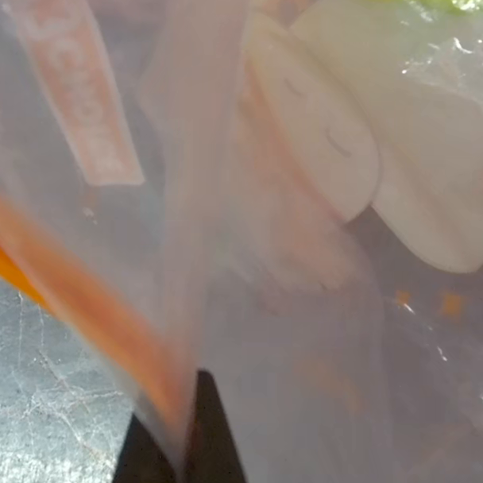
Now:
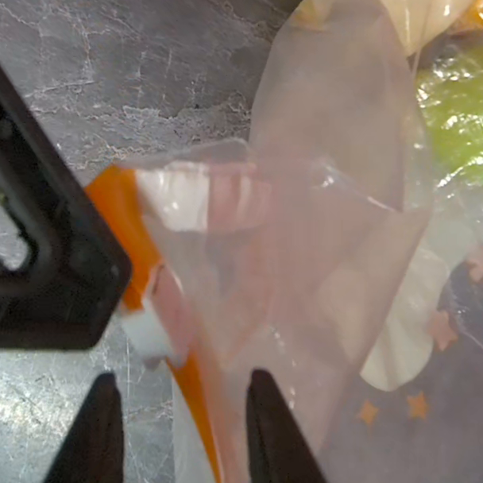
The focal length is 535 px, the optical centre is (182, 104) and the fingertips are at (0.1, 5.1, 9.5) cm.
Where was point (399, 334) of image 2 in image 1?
[458, 207]
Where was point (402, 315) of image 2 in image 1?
[454, 186]
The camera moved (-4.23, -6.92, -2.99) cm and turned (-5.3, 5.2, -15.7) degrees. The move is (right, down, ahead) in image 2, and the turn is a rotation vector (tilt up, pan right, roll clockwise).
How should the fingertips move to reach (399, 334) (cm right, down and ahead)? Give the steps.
Same point in image 1: (458, 207)
Lens distortion: small, but non-square pixels can throw off triangulation
Estimated depth ≈ 31.8 cm
Right of the camera ≈ 12.9 cm
Down from the camera ≈ 12.7 cm
From the fingertips = (right, down, depth) - fingertips = (12.9, 12.7, 31.8) - (0.1, 5.1, 9.5) = (12.8, 7.6, 22.3) cm
Would closing now pinch that exact spot? no
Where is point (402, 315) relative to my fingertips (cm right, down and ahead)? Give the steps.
Same point in image 1: (454, 186)
Lens distortion: small, but non-square pixels can throw off triangulation
Estimated depth ≈ 31.8 cm
Right of the camera ≈ 13.1 cm
Down from the camera ≈ 11.7 cm
From the fingertips = (right, down, depth) - fingertips = (13.1, 11.7, 31.8) - (0.1, 5.1, 9.5) = (13.0, 6.6, 22.3) cm
Would closing now pinch that exact spot? no
